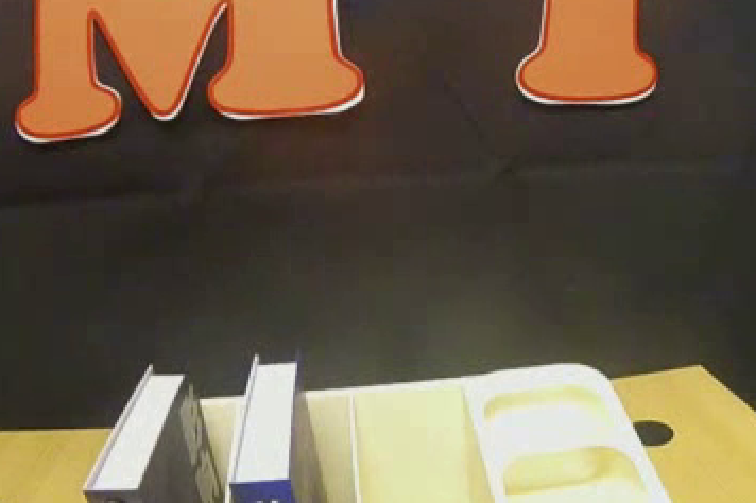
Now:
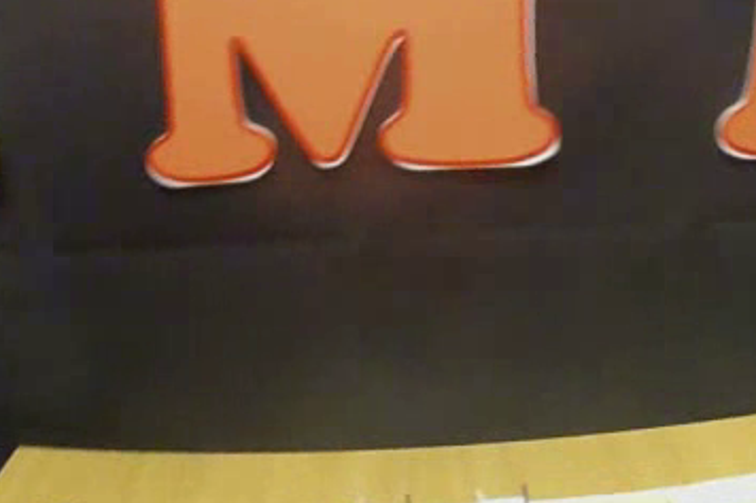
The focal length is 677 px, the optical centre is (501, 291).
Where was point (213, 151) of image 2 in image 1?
[69, 109]
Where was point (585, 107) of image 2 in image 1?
[391, 60]
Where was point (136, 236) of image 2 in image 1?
[7, 195]
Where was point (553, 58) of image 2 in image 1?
[356, 17]
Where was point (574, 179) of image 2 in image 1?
[386, 127]
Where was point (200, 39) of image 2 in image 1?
[65, 13]
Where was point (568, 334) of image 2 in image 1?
[391, 282]
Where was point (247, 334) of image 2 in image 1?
[98, 290]
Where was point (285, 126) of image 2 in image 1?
[129, 84]
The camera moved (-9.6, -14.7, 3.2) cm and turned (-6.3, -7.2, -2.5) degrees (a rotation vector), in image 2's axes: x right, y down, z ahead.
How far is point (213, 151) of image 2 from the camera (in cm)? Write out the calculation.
In image 1: (69, 109)
Lens distortion: too large to triangulate
Depth by eye ~ 55.0 cm
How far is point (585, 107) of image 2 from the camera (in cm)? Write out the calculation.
In image 1: (391, 60)
Lens distortion: too large to triangulate
Depth by eye ~ 57.1 cm
